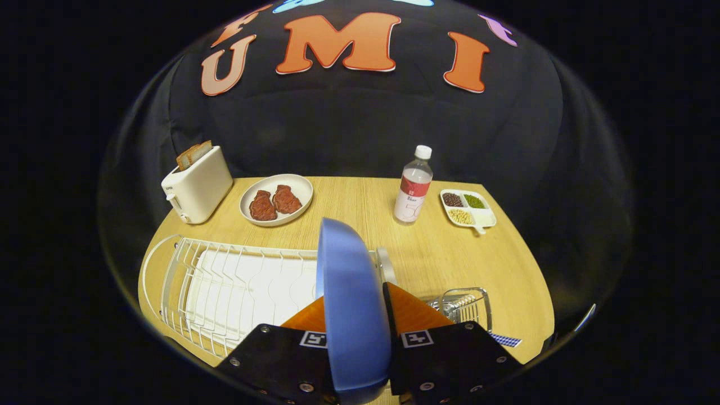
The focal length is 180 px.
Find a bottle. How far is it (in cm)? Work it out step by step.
Position in the image: (416, 179)
Edge pixels: (401, 180), (428, 188)
Apparent span = sqrt((428 - 401)**2 + (188 - 180)**2) = 28 px
Physical span ~ 5.2 cm
Distance = focal length * physical span / apparent span = 180 * 5.2 / 28 = 33.4 cm
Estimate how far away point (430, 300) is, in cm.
26.3
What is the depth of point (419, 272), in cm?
30.7
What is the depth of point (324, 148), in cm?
53.3
